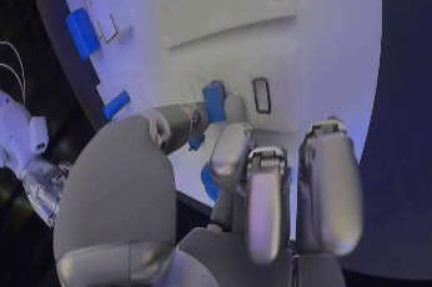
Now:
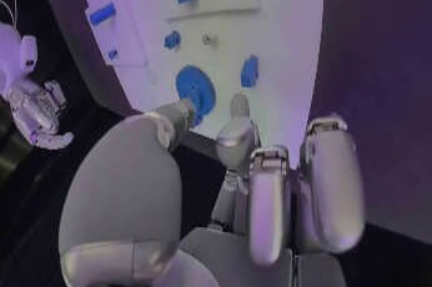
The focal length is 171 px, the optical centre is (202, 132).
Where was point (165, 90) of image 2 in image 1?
[188, 176]
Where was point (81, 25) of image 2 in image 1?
[94, 96]
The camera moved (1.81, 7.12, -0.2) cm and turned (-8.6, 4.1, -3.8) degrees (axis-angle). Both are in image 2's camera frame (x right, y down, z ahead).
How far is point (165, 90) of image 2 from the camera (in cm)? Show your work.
In image 1: (188, 176)
Lens distortion: too large to triangulate
Depth by eye ≈ 28.7 cm
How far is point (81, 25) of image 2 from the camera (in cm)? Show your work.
In image 1: (94, 96)
Lens distortion: too large to triangulate
Depth by eye ≈ 31.8 cm
